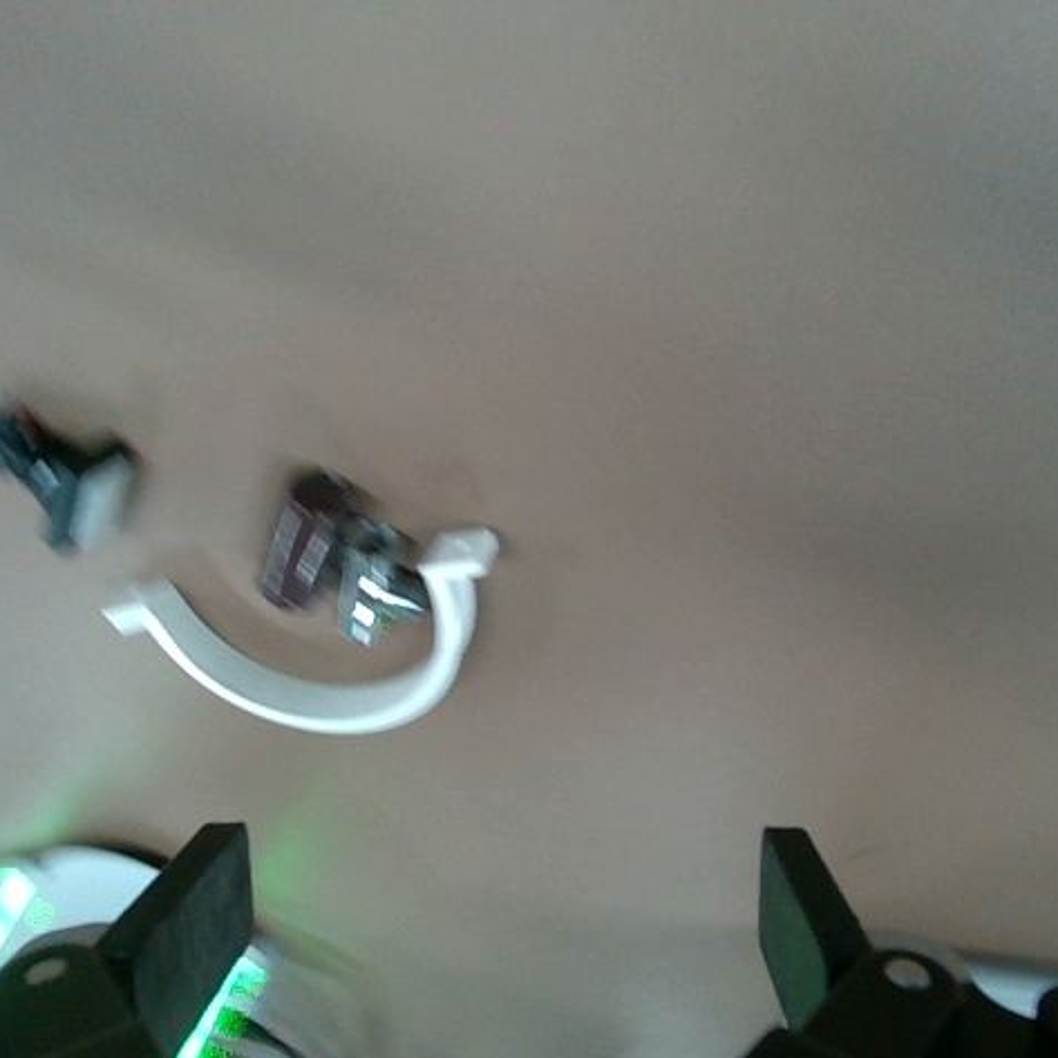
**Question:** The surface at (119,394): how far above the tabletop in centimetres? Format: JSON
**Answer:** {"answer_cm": 0.0}

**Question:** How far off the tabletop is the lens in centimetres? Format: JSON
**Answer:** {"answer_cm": 30.6}

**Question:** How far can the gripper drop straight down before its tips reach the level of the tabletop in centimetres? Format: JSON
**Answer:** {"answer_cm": 21.0}

